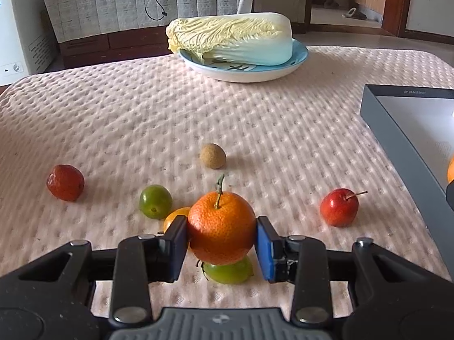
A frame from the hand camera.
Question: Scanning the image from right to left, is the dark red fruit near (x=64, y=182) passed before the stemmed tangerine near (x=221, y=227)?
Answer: no

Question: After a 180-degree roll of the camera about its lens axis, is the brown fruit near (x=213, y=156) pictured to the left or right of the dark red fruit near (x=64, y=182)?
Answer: left

